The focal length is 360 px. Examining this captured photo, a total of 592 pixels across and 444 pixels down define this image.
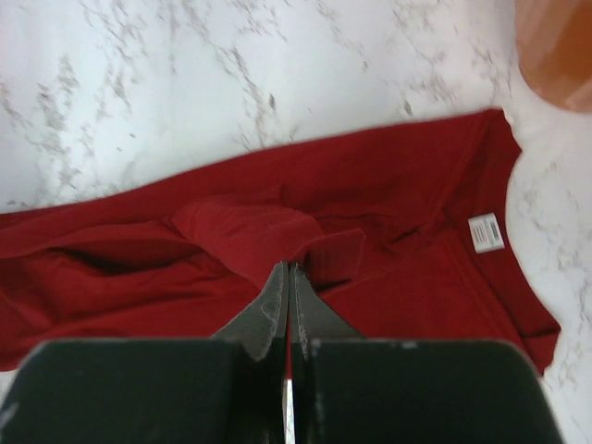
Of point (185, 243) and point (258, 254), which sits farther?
point (185, 243)

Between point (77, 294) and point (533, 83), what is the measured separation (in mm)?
473

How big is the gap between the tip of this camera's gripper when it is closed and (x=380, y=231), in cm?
18.0

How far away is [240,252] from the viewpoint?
9.33 inches

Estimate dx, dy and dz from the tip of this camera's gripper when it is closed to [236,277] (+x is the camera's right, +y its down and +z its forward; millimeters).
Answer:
(-53, 31, 192)

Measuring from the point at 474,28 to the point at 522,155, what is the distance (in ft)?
0.38

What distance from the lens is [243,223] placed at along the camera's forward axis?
10.00 inches

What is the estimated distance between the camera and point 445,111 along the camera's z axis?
30.5 cm

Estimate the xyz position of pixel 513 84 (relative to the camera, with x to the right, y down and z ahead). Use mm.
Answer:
(178, -112, 291)

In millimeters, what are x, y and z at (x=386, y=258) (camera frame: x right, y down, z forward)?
(78, 30, 307)

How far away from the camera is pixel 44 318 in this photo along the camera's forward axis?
0.40 m

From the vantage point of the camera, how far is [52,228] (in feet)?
1.34

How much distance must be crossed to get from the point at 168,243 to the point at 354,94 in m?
0.23

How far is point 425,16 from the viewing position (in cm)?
31.3

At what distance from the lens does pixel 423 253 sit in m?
0.30

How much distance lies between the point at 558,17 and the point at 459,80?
0.10m

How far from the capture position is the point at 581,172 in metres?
0.27

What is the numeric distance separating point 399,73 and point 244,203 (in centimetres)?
18.2

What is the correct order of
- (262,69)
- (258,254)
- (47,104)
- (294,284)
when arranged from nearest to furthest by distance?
(294,284) < (258,254) < (262,69) < (47,104)

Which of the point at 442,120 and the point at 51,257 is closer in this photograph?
the point at 442,120

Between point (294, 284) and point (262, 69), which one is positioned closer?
point (294, 284)

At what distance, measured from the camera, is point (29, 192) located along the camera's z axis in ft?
1.45

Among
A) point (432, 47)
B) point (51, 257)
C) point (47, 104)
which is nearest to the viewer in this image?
point (432, 47)

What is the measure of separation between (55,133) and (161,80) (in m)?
0.16

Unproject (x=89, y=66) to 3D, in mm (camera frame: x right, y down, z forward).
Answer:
(-242, -185, 423)

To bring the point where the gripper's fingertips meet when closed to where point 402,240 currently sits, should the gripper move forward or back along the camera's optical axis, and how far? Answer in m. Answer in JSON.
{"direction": "forward", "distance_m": 0.156}

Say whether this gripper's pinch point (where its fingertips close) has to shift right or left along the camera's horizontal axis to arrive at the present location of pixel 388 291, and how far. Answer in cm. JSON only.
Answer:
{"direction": "right", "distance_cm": 8.1}
